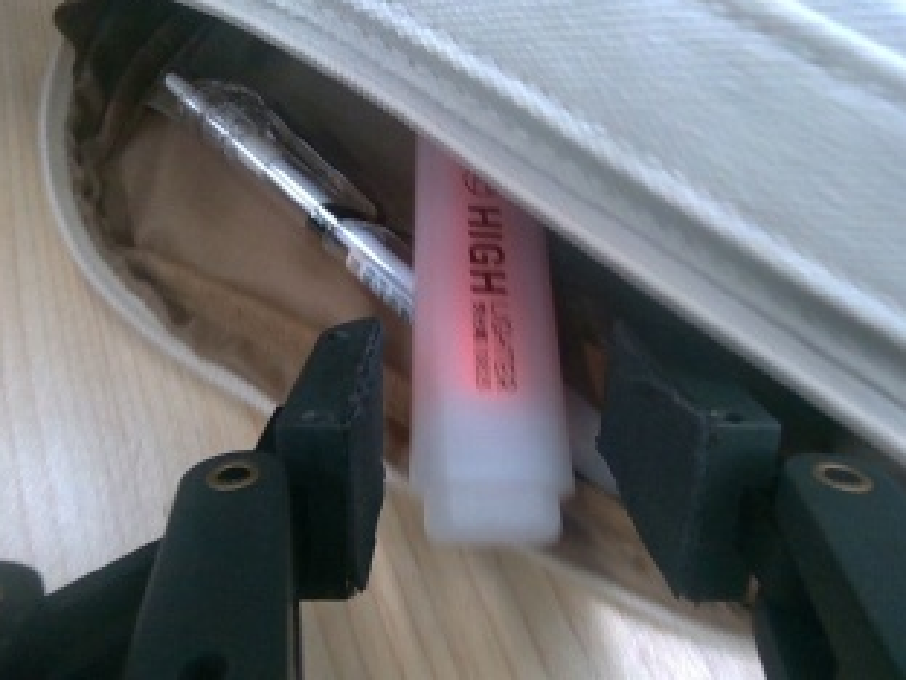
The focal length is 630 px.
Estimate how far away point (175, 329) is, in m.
0.13
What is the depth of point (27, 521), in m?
0.13
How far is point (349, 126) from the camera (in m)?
0.15
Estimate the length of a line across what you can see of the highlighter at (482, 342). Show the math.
Actual span ≈ 2.1 cm
Opposite edges: (412, 342), (554, 344)
Span in the image = √((554 - 412)² + (344 - 342)²) = 142 px
